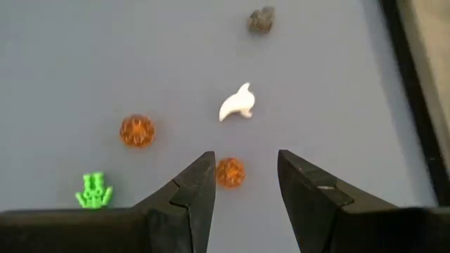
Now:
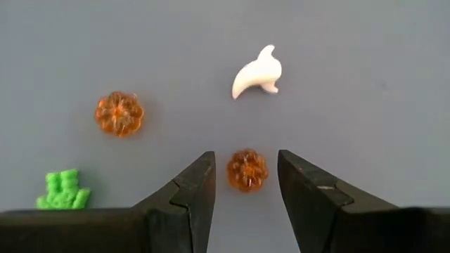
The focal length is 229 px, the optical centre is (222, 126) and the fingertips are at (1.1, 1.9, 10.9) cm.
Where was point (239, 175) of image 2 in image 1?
[224, 177]
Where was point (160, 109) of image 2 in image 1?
[167, 128]
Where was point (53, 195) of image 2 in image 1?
[88, 191]
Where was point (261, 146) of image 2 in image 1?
[242, 156]
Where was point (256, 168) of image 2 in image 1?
[237, 172]
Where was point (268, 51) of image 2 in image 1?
[245, 87]
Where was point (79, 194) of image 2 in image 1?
[108, 191]
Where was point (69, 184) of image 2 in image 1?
[100, 183]
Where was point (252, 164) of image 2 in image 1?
[234, 169]
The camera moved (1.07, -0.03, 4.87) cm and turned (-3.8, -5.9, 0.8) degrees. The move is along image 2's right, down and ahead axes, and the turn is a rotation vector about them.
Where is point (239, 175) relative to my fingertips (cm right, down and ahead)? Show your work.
Same point in image 1: (224, 177)
Lens distortion: small
Corrected for the turn = (224, 177) rotated by (3.8, 5.9, -0.8) degrees = (248, 161)
Parallax in y = 161 - 175 = -14 px
Pixels from centre = 161 - 126 = 35 px
Depth = (focal length * move down - pixels from centre * move ahead) / parallax = (229 * (-0.03) - 35 * 4.87) / (-14) = (-6.87 - 170.45) / (-14) = -177.32 / (-14) = 12.7 cm
Right of the camera = (x - centre x) * depth / focal length = (239 - 222) * 12.7 / 229 = 0.9 cm
Down from the camera = (y - centre y) * depth / focal length = (175 - 126) * 12.7 / 229 = 2.7 cm
From the fingertips = (right, down, depth) - fingertips = (0.9, 2.7, 12.7) - (1.1, 1.9, 10.9) = (-0.2, 0.8, 1.8) cm
If I closed now, would that point be between the fingertips? maybe
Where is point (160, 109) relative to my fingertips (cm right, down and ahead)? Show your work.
Same point in image 1: (167, 128)
Lens distortion: small
Corrected for the turn = (167, 128) rotated by (3.8, 5.9, -0.8) degrees = (191, 113)
Parallax in x = 191 - 160 = 31 px
Pixels from centre = 191 - 222 = -31 px
Depth = (focal length * move right - pixels from centre * move ahead) / parallax = (229 * 1.07 - (-31) * 4.87) / 31 = (245.03 - (-150.97)) / 31 = 396 / 31 = 12.8 cm
Right of the camera = (x - centre x) * depth / focal length = (160 - 222) * 12.8 / 229 = -3.5 cm
Down from the camera = (y - centre y) * depth / focal length = (109 - 126) * 12.8 / 229 = -1.0 cm
From the fingertips = (right, down, depth) - fingertips = (-3.5, -1.0, 12.8) - (1.1, 1.9, 10.9) = (-4.6, -2.9, 1.9) cm
If I closed now, would that point be between the fingertips? no
